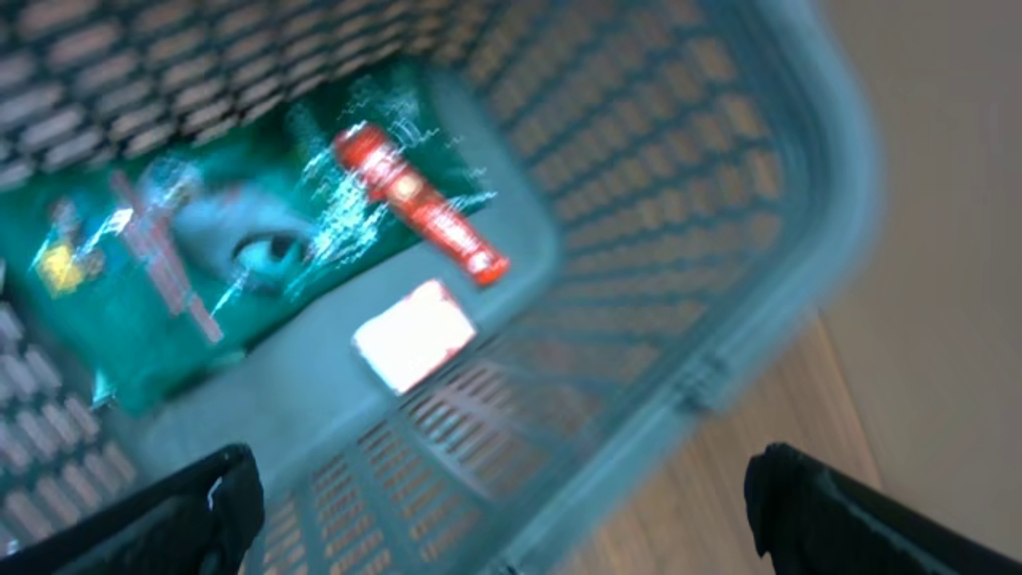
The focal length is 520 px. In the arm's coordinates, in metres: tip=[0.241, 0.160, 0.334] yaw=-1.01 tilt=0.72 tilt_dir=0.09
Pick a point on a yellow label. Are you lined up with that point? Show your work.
Yellow label: at (61, 273)
Where the gripper would land, going straight down: (352, 398)
Error right in the image ≈ -0.175 m
Error up in the image ≈ 0.075 m
Image right, in the arm's axes = (cos(yaw), sin(yaw)) = (cos(-1.01), sin(-1.01)) = (0.532, -0.847)
Image up, in the arm's axes = (-sin(yaw), cos(yaw)) = (0.847, 0.532)
Move = error right × image right + error up × image up = -0.175 × (0.532, -0.847) + 0.075 × (0.847, 0.532) = (-0.030, 0.188) m
Target = tip + move = (0.241, 0.160) + (-0.030, 0.188) = (0.211, 0.348) m
Length of the move = √((-0.030)² + 0.188²) = 0.190 m
Lined up (within 0.02 m)? 0.190 ≥ 0.02, so no
